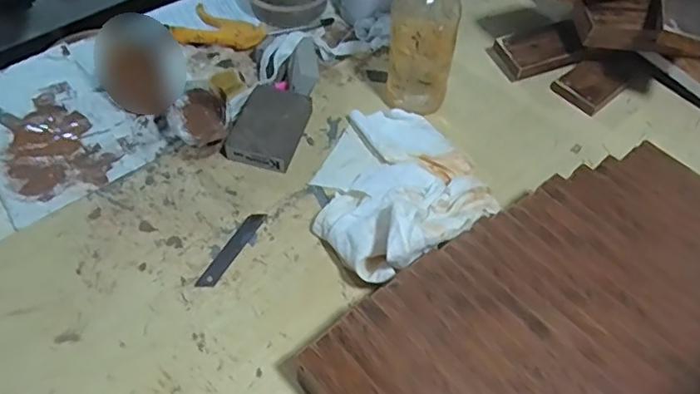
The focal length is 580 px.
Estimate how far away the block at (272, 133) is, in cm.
66.0
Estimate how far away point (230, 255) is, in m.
0.572
